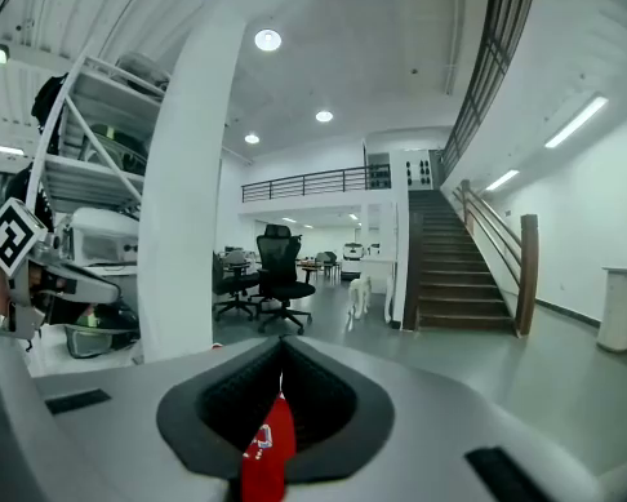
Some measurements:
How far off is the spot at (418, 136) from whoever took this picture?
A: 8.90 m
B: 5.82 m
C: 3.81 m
B
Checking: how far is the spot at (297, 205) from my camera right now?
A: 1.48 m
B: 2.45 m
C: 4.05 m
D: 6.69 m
D
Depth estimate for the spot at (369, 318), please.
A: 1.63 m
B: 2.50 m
B
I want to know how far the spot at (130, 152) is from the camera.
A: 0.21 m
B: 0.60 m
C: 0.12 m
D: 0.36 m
B
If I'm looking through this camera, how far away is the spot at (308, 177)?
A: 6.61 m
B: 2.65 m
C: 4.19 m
A
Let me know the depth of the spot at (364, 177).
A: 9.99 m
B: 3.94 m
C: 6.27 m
C
